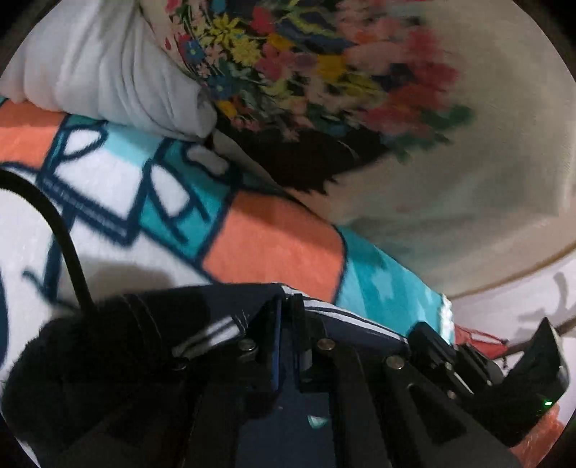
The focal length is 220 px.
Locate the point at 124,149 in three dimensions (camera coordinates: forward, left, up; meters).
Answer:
(0.119, 0.117, 0.066)

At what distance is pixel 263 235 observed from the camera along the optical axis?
172 millimetres

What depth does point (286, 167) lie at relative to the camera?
138 millimetres

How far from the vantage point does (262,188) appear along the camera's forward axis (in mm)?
187

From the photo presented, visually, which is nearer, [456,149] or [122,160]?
[456,149]

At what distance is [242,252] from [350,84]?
0.125 meters

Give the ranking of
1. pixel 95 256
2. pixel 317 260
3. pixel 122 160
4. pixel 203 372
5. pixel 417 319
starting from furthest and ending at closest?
pixel 417 319 > pixel 317 260 > pixel 122 160 > pixel 95 256 > pixel 203 372

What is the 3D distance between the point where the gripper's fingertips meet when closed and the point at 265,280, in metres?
0.034

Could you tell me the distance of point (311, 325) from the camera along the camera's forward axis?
94 mm

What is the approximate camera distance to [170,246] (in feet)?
0.412

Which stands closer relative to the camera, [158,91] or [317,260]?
[158,91]

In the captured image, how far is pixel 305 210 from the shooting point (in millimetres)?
211

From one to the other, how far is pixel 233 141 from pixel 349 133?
8.5 centimetres

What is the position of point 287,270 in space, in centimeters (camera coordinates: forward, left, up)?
(17.5, -0.1, -2.3)

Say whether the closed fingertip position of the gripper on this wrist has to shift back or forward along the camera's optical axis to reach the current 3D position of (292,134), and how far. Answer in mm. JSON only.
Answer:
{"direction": "back", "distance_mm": 24}

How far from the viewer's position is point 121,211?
11.1 cm

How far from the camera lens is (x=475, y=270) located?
1.141ft

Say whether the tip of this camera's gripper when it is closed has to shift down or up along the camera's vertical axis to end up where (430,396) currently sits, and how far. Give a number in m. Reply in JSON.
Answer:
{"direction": "down", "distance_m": 0.017}

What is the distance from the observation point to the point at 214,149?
167 millimetres

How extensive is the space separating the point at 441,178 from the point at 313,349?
0.374ft

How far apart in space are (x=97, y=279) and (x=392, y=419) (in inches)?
5.92

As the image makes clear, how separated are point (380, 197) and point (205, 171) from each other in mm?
131

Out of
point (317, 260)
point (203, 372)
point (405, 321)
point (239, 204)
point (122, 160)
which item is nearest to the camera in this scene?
point (203, 372)

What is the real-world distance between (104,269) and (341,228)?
22.8cm

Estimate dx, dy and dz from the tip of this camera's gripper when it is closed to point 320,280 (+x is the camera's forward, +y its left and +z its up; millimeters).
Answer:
(64, -31, 0)

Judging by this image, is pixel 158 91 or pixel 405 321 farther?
pixel 405 321

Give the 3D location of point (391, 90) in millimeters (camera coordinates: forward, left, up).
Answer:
(65, -41, 59)
